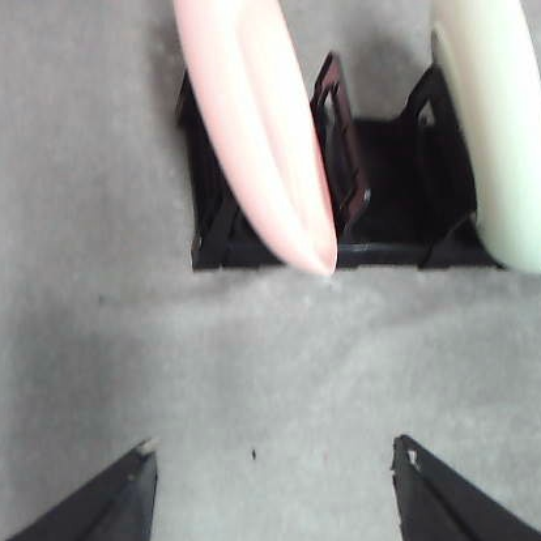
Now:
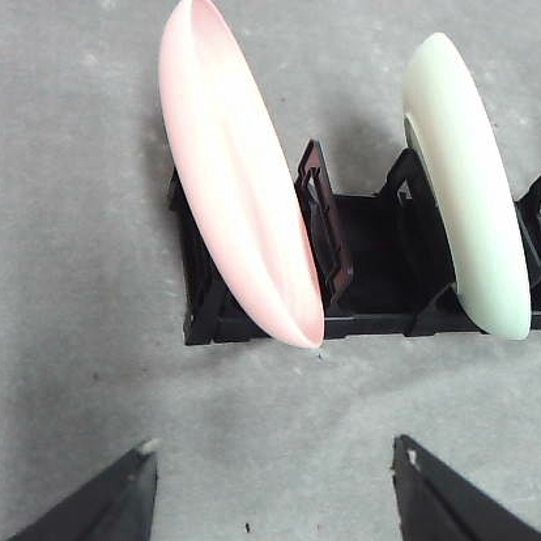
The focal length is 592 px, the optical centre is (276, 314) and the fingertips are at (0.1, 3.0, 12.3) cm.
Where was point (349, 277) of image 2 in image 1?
[365, 203]
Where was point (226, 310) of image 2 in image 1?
[236, 235]
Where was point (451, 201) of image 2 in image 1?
[479, 122]
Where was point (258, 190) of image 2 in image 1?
[274, 107]
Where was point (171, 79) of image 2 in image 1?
out of view
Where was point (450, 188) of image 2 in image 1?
[478, 108]
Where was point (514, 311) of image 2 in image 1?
[536, 245]
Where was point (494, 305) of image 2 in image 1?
[516, 237]
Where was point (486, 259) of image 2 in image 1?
[512, 187]
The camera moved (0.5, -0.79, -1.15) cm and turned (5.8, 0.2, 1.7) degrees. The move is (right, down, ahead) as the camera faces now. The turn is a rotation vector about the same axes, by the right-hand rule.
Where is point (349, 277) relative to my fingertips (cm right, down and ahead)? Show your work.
In image 1: (365, 203)
Lens distortion: small
With the camera's turn undone = (365, 203) rotated by (-5.8, -0.2, -1.7) degrees = (359, 262)
Parallax in y = 262 - 277 = -15 px
Pixels from centre = 262 - 314 = -52 px
Depth = (focal length · move down - pixels from centre · move ahead) / parallax = (592 · (-0.79) - (-52) · (-1.15)) / (-15) = (-467.68 - 59.8) / (-15) = -527.48 / (-15) = 35.2 cm
Right of the camera = (x - centre x) · depth / focal length = (349 - 276) · 35.2 / 592 = 4.3 cm
Down from the camera = (y - centre y) · depth / focal length = (277 - 314) · 35.2 / 592 = -2.2 cm
Offset = (right, down, depth) - fingertips = (4.3, -2.2, 35.2) - (0.1, 3.0, 12.3) = (4.2, -5.2, 22.9) cm
Between the fingers? no
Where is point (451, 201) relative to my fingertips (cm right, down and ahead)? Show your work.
In image 1: (479, 122)
Lens distortion: small
With the camera's turn undone = (479, 122) rotated by (-5.8, -0.2, -1.7) degrees = (466, 181)
Parallax in y = 181 - 201 = -20 px
Pixels from centre = 181 - 314 = -133 px
Depth = (focal length · move down - pixels from centre · move ahead) / parallax = (592 · (-0.79) - (-133) · (-1.15)) / (-20) = (-467.68 - 152.95) / (-20) = -620.63 / (-20) = 31.0 cm
Right of the camera = (x - centre x) · depth / focal length = (451 - 276) · 31.0 / 592 = 9.2 cm
Down from the camera = (y - centre y) · depth / focal length = (201 - 314) · 31.0 / 592 = -5.9 cm
Offset = (right, down, depth) - fingertips = (9.2, -5.9, 31.0) - (0.1, 3.0, 12.3) = (9.1, -8.9, 18.7) cm
Between the fingers? no
